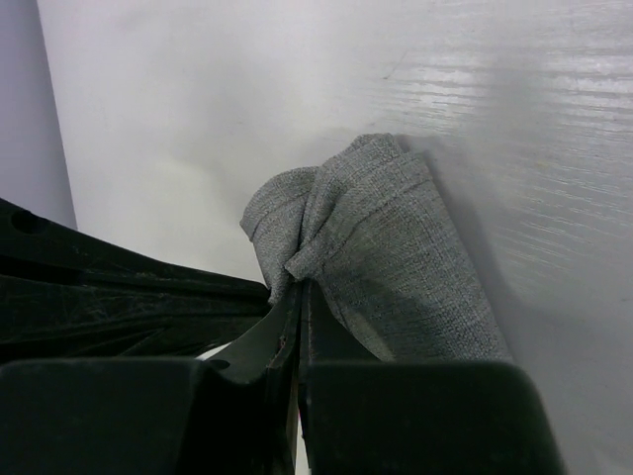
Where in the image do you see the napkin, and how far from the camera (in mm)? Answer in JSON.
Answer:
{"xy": [396, 257], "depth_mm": 123}

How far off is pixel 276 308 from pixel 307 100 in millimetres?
98

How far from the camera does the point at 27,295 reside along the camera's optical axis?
0.101 m

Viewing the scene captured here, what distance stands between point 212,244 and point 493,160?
199 mm

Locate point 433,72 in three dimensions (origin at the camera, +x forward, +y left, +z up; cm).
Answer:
(12.4, -3.7, 5.3)

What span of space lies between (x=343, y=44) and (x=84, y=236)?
0.372 feet

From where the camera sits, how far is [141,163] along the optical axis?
33.9 cm

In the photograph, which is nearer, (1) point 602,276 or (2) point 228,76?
(1) point 602,276

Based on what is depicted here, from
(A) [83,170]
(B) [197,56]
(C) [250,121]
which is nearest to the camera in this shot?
(C) [250,121]

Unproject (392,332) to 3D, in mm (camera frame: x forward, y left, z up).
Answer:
(132, -25, -31)

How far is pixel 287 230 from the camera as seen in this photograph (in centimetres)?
14.1

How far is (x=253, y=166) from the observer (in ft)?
0.690

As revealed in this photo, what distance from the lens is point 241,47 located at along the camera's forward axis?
0.197 meters

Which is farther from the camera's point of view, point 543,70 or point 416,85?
point 416,85

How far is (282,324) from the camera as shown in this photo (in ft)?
0.329

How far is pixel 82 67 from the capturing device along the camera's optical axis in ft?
1.361

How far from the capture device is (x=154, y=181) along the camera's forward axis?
324 mm

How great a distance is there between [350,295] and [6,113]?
0.589 m
